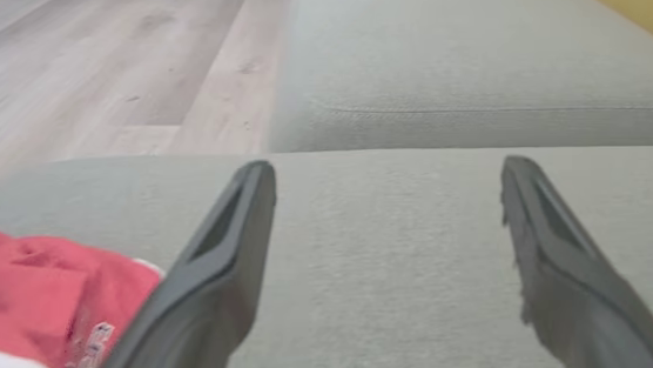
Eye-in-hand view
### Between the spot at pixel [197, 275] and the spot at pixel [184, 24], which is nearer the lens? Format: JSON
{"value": "spot at pixel [197, 275]"}

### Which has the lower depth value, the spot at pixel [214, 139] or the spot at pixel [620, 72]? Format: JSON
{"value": "spot at pixel [620, 72]"}

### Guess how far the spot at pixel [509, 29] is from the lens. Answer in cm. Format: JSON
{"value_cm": 72.7}

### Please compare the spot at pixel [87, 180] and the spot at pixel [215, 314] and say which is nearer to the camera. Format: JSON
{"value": "spot at pixel [215, 314]"}

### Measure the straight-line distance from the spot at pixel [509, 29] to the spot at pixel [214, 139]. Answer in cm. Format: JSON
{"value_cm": 73.3}

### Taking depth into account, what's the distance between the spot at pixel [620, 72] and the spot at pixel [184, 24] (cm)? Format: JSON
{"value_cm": 162.6}

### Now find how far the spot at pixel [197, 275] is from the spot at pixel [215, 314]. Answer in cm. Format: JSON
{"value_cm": 0.6}

